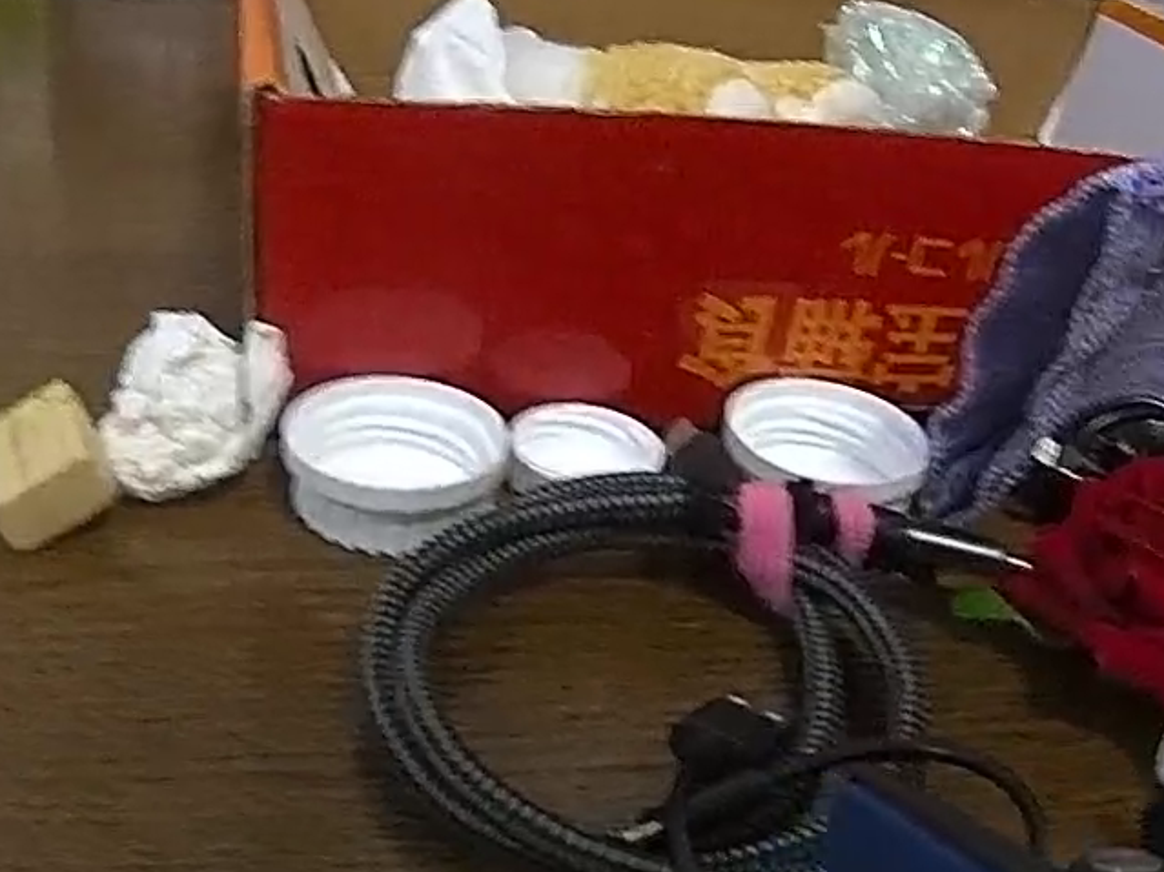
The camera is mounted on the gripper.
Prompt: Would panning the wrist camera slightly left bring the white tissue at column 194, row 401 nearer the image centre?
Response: Yes.

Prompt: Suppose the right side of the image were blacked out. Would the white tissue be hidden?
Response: No.

